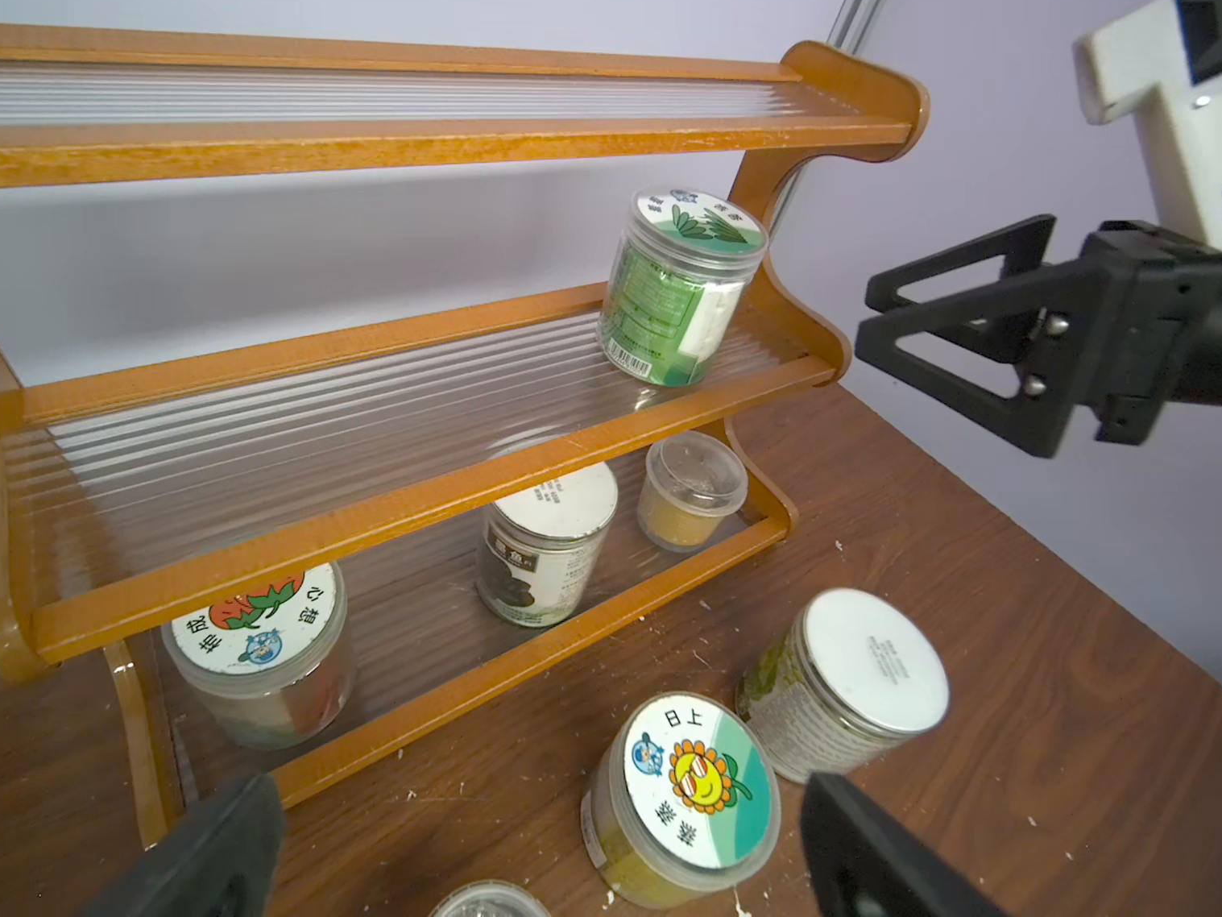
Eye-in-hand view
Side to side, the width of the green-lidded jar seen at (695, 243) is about 0.077 metres.
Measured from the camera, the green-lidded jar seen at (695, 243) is 0.300 metres away.
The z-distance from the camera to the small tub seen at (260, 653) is 0.256 metres.
